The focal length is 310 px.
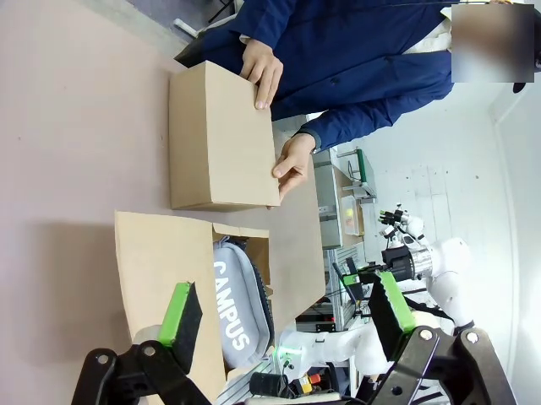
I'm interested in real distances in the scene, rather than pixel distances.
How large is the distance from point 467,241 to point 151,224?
3644 millimetres

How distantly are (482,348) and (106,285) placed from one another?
1.302 ft

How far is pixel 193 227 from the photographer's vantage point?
38.9 cm

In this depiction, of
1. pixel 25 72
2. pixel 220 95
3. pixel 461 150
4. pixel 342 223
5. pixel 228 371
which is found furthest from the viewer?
pixel 461 150

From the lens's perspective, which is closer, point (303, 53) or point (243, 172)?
point (243, 172)

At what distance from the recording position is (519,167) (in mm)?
2569

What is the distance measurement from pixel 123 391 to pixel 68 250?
29.1 centimetres

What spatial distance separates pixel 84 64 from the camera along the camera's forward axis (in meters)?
0.339

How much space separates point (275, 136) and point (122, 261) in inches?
29.28

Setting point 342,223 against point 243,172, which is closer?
point 243,172

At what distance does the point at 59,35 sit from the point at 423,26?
72.2 centimetres

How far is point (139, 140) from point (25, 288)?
10.72 inches

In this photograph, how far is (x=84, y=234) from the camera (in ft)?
1.091

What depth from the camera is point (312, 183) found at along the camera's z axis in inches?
47.86

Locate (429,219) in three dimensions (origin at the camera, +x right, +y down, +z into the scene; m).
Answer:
(1.887, 0.152, 3.302)

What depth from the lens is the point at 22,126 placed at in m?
0.258

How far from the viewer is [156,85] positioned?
476 millimetres

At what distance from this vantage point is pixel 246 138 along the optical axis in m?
0.556

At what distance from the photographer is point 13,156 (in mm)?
248

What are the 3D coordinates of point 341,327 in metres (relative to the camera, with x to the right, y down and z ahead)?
(0.509, 0.862, 2.033)

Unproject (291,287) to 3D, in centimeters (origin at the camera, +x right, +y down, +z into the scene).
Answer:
(6.2, 24.0, 89.4)

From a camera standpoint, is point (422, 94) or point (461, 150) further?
point (461, 150)

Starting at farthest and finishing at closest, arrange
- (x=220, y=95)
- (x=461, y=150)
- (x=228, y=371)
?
(x=461, y=150) → (x=220, y=95) → (x=228, y=371)
